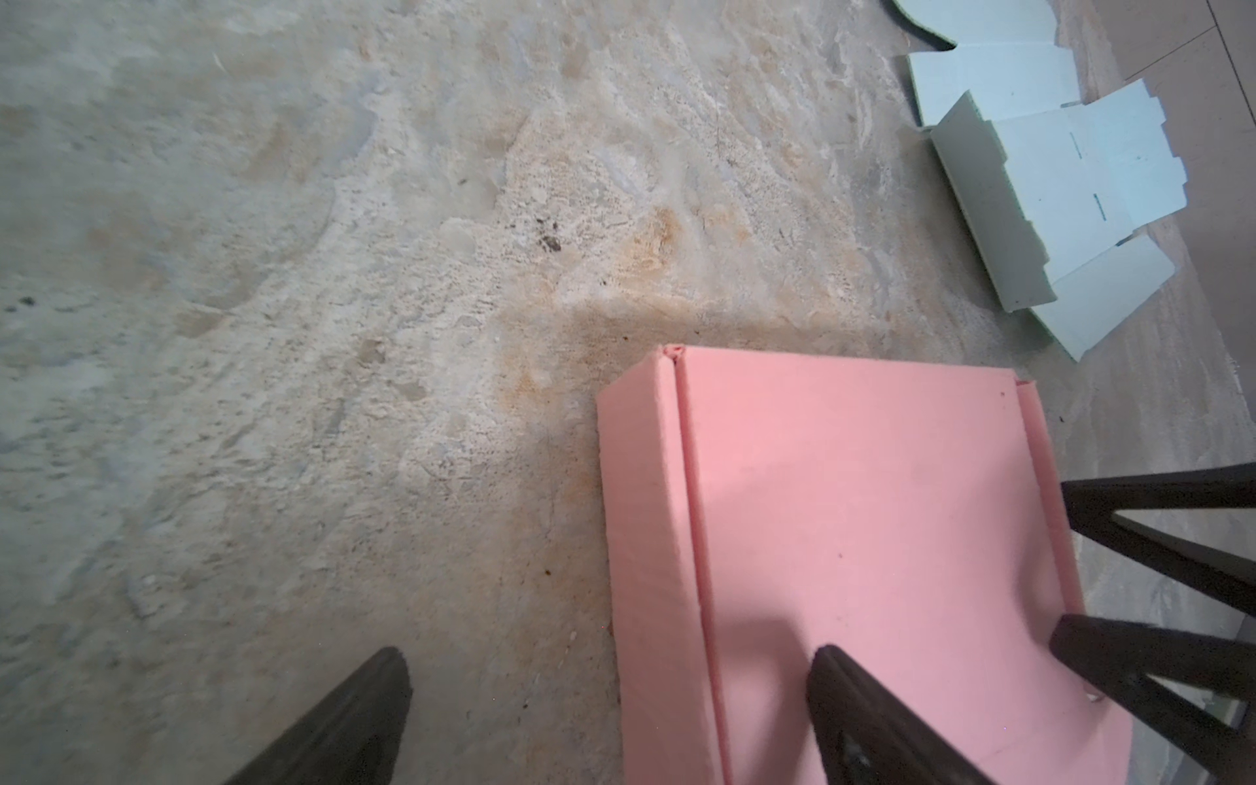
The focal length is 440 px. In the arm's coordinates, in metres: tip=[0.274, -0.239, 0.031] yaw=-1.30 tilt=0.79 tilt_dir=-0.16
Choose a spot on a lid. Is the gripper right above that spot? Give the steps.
Lid: at (849, 509)
Going straight down, the gripper lands at: (563, 642)
Offset right in the picture ≈ 0.060 m
Offset up in the picture ≈ 0.031 m
Picture right, in the arm's axes = (cos(yaw), sin(yaw)) = (cos(-1.30), sin(-1.30)) = (0.267, -0.964)
Picture up, in the arm's axes = (-sin(yaw), cos(yaw)) = (0.964, 0.267)
Move = offset right × picture right + offset up × picture up = 0.060 × (0.267, -0.964) + 0.031 × (0.964, 0.267) = (0.046, -0.050) m
Target = tip + move = (0.274, -0.239) + (0.046, -0.050) = (0.320, -0.289) m
Length of the move = √(0.046² + (-0.050)²) = 0.068 m
Lined up (within 0.02 m)? 0.068 ≥ 0.02, so no
